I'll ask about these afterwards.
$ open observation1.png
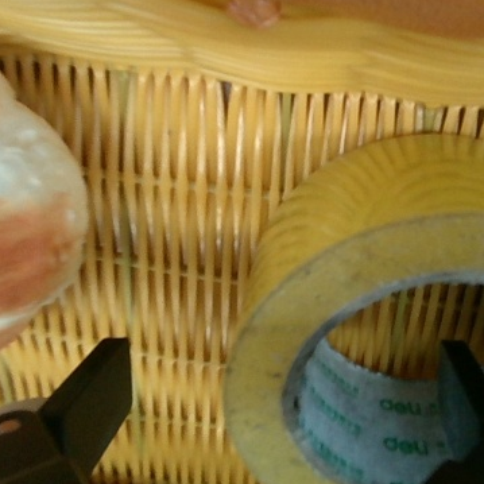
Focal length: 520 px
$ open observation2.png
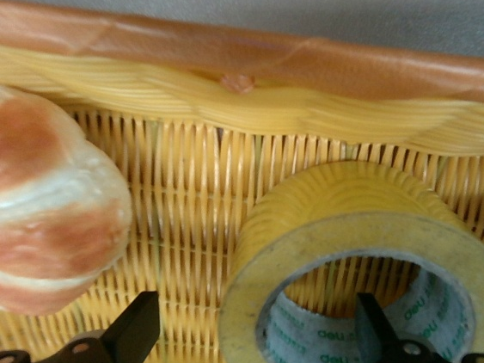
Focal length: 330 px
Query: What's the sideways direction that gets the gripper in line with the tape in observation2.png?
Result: right
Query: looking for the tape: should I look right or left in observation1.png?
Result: right
